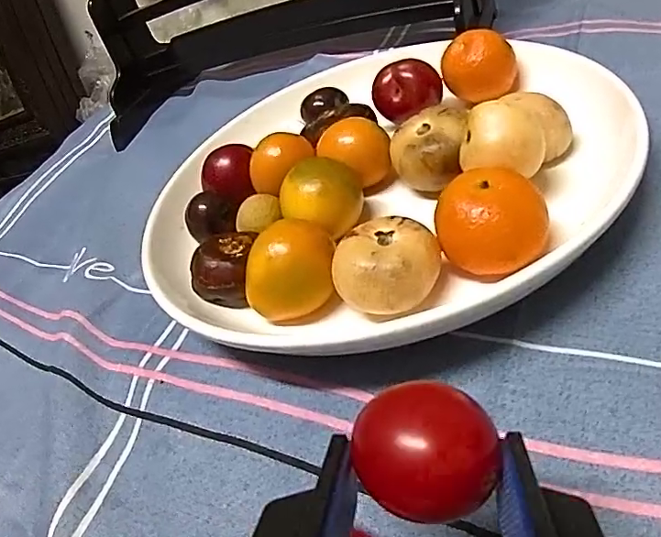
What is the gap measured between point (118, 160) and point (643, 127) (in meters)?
0.43

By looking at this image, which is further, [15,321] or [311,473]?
[15,321]

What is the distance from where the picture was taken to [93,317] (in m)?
0.30

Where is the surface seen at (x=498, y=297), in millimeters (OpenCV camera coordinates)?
(52, 9, 170)

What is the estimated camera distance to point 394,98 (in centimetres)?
30.8

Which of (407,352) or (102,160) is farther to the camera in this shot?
(102,160)

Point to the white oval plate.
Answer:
(611,168)

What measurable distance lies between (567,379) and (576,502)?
0.10 metres

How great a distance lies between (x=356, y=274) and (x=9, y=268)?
0.33m

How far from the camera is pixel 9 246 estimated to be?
1.434ft

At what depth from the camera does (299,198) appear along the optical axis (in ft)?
0.82

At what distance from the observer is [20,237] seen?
17.29 inches

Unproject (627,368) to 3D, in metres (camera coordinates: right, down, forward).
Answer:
(0.098, 0.033, 0.166)

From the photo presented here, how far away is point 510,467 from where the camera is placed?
99 mm

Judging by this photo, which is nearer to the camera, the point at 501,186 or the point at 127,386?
the point at 501,186

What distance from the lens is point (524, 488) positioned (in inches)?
3.52

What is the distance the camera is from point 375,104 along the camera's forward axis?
12.59 inches

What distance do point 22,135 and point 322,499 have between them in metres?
1.81
